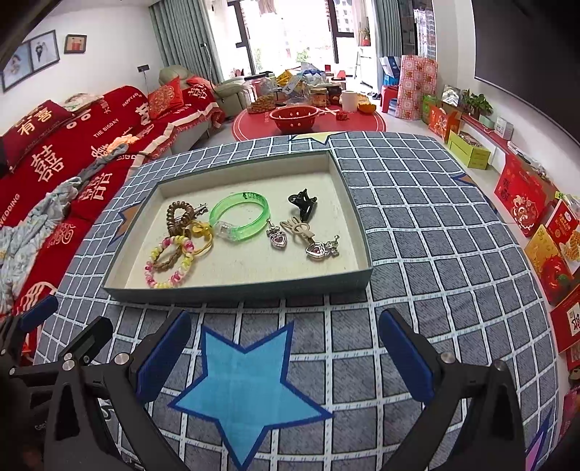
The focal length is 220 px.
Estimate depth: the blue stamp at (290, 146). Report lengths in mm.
Blue stamp not found.
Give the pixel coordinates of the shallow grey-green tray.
(236, 294)
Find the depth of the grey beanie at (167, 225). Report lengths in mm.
Not in this picture.
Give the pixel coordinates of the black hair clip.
(303, 205)
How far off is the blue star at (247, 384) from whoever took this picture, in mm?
151
